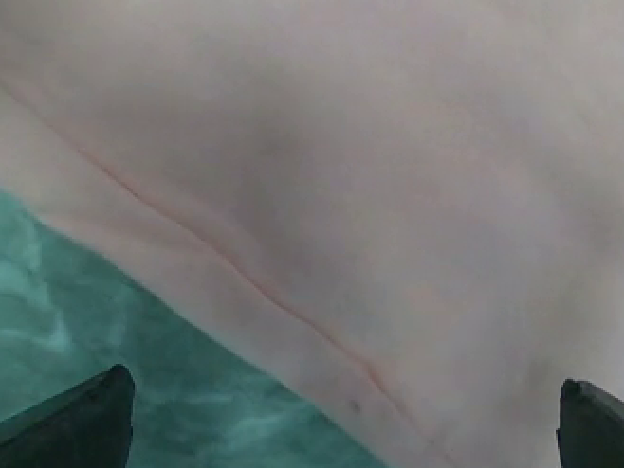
The distance between the lens and point (522, 414) is 18.5 cm.
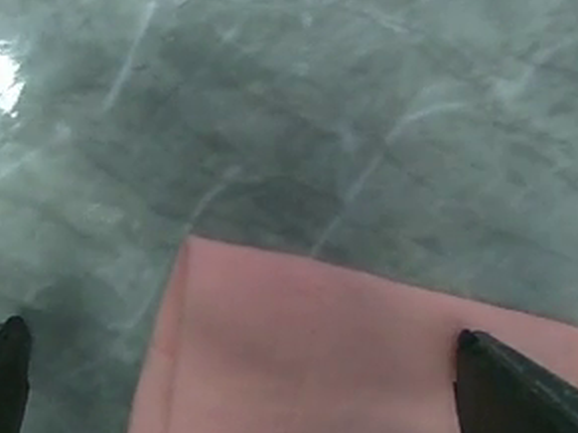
The distance between the lens and point (541, 292) is 15.3 cm.
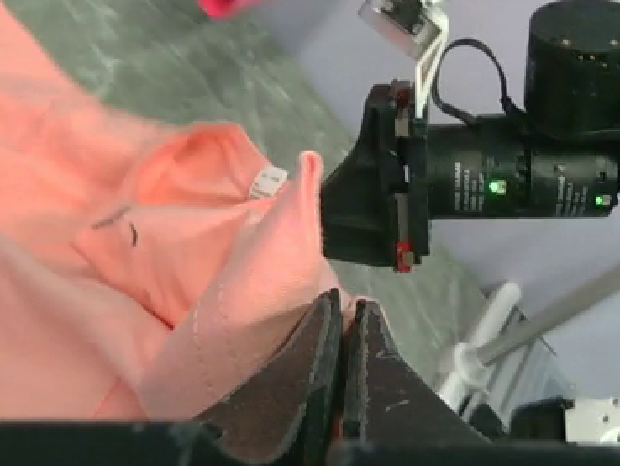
The distance between the lens and point (59, 241) is 44.7 cm.
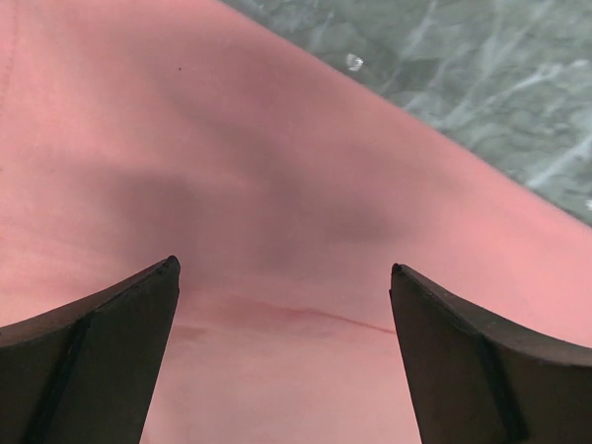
The distance between the lens and point (437, 247) is 21.0 cm.
